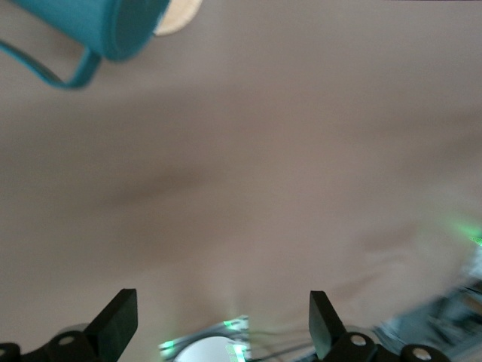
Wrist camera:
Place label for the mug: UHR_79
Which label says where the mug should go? The mug should go to UHR_79.
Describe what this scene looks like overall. A blue mug is partly in view at the top left, over a wide, blurry beige-brown surface. Two black gripper fingers reach in from the bottom, with a white object and green light between them. More green light and some dark, unclear items appear at the right edge.
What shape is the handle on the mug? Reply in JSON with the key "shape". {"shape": "curved loop"}
Distance, please: fingertips to the cup @ x=102, y=23. Write numbers in words. twenty-two centimetres
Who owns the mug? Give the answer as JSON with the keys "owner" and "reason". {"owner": null, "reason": "The photo can't show who owns it."}
